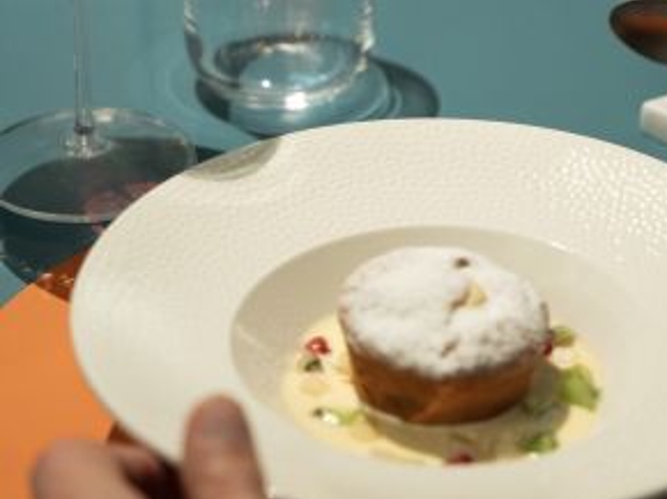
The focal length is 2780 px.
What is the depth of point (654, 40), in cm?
123.2
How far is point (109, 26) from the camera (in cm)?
127.6
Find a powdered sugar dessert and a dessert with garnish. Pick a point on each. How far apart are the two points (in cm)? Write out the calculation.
Powdered sugar dessert: pixel (440, 334), depth ≈ 98.1 cm
Dessert with garnish: pixel (440, 364), depth ≈ 97.1 cm
Offset across the image ≈ 0.9 cm
Depth offset = 98.1 - 97.1 = 1.0 cm
Straight-line distance = √(offset across the image² + depth offset²) = √(0.9² + 1.0²) = 1.3 cm
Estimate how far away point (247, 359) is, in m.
0.994
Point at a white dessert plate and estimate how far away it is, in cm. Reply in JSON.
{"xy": [486, 196], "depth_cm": 107.5}
